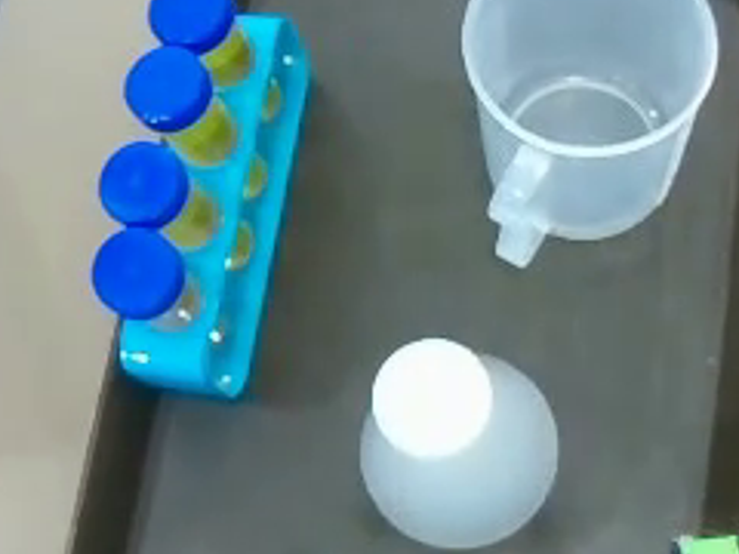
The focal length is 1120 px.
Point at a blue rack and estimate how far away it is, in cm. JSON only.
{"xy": [204, 355], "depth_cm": 46.5}
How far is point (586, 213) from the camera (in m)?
0.440
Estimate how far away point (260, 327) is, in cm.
51.7
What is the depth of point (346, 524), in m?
0.484
